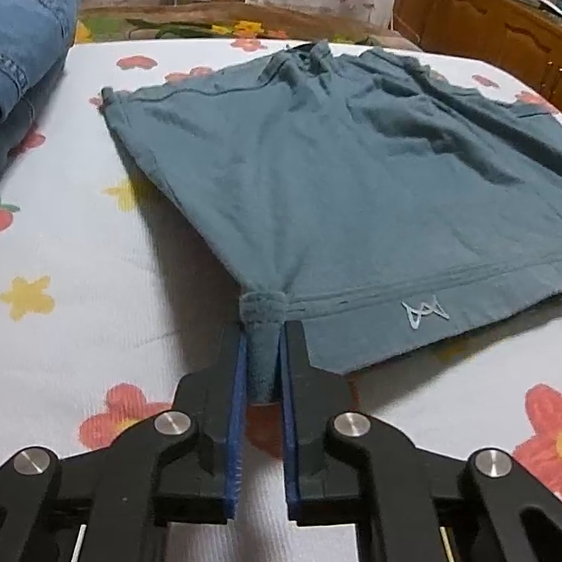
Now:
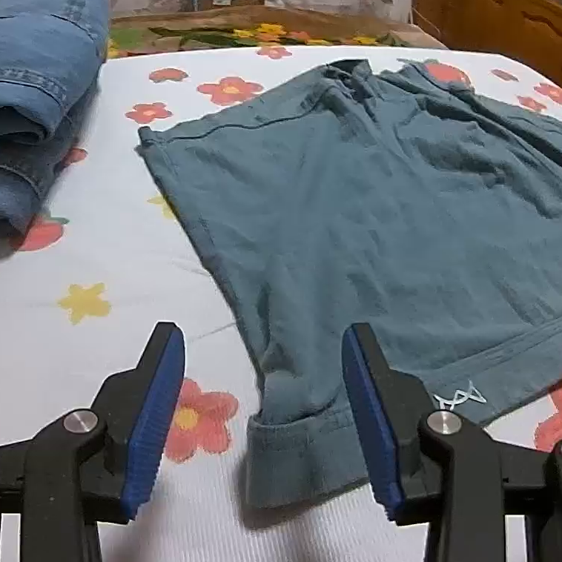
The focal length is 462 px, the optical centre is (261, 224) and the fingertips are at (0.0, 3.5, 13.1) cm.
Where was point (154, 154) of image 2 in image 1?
[112, 110]
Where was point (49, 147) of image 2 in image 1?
[4, 131]
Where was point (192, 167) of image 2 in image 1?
[147, 124]
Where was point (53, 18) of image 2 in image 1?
out of view
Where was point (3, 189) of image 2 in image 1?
out of view
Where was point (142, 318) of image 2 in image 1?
[87, 317]
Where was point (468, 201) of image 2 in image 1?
[416, 165]
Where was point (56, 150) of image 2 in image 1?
[12, 134]
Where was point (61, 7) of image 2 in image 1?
out of view
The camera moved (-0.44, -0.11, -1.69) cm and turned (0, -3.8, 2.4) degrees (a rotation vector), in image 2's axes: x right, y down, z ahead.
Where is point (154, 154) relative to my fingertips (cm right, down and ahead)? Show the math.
Match in image 1: (112, 110)
Lens distortion: too large to triangulate
Estimated depth ~ 27.5 cm
Right of the camera = (x - centre x) * depth / focal length = (154 - 261) * 27.5 / 462 = -6.4 cm
Down from the camera = (y - centre y) * depth / focal length = (154 - 224) * 27.5 / 462 = -4.2 cm
From the fingertips = (right, down, depth) - fingertips = (-6.4, -4.2, 27.5) - (0.0, 3.5, 13.1) = (-6.4, -7.7, 14.4) cm
Would the fingertips close on that exact spot? no
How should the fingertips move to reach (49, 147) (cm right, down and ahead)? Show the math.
Match in image 1: (4, 131)
Lens distortion: too large to triangulate
Estimated depth ~ 24.0 cm
Right of the camera ~ -12.1 cm
Down from the camera ~ -4.3 cm
From the fingertips = (right, down, depth) - fingertips = (-12.1, -4.3, 24.0) - (0.0, 3.5, 13.1) = (-12.1, -7.8, 10.9) cm
Would the fingertips close on that exact spot? no
